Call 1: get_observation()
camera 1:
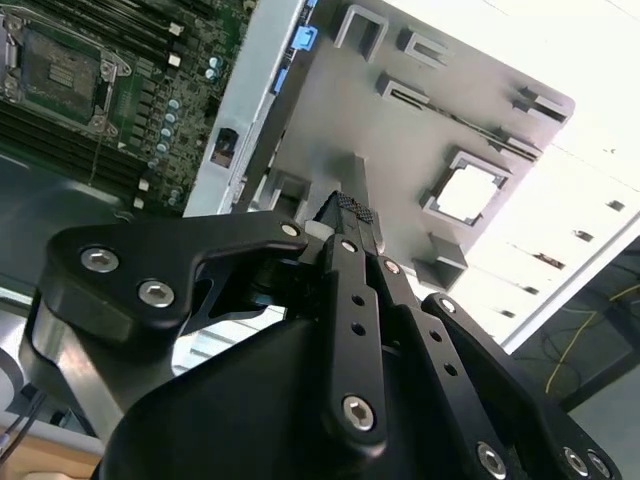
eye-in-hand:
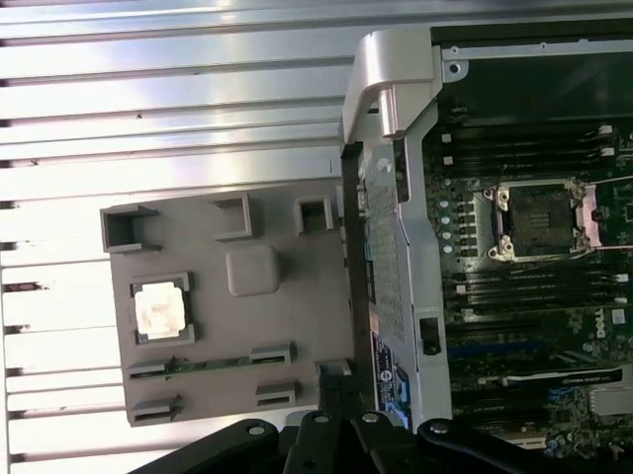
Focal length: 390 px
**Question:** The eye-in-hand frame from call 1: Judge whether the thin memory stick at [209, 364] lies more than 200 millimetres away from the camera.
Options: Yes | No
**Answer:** Yes

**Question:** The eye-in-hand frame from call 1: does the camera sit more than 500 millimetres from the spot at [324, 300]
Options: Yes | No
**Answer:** No

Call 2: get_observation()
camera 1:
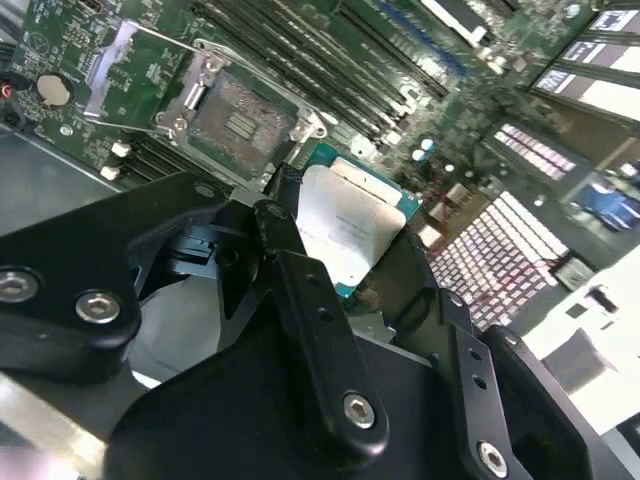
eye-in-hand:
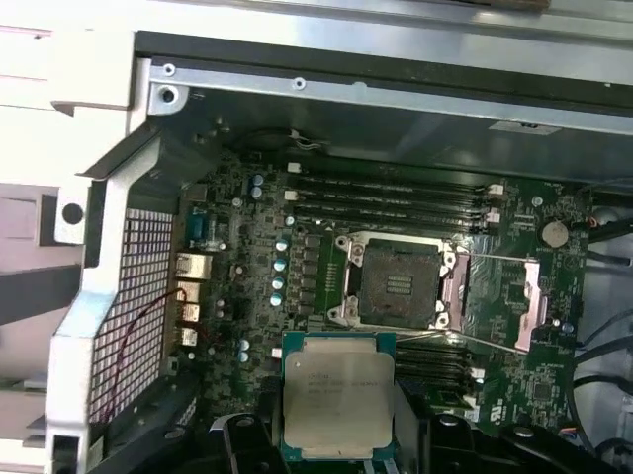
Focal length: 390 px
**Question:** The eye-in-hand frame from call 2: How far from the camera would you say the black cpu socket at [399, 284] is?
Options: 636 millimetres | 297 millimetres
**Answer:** 297 millimetres

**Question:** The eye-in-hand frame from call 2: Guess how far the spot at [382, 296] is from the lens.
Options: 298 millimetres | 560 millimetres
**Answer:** 298 millimetres

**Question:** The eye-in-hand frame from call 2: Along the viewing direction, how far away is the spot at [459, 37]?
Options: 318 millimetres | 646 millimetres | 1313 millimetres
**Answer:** 318 millimetres

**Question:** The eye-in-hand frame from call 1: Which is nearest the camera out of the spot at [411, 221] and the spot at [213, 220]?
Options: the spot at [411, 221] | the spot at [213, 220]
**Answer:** the spot at [411, 221]

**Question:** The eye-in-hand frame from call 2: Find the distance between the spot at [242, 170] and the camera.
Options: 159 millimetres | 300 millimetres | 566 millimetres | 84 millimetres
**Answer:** 300 millimetres

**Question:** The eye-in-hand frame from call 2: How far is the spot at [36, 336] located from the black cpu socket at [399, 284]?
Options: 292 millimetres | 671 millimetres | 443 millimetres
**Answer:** 292 millimetres

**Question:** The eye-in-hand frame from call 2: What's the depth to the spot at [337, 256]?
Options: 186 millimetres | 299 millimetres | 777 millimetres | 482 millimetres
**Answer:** 299 millimetres

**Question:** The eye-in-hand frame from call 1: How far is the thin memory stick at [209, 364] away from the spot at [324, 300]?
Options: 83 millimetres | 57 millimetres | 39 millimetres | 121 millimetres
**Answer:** 121 millimetres

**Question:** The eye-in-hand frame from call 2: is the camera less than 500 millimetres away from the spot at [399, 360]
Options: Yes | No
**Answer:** Yes

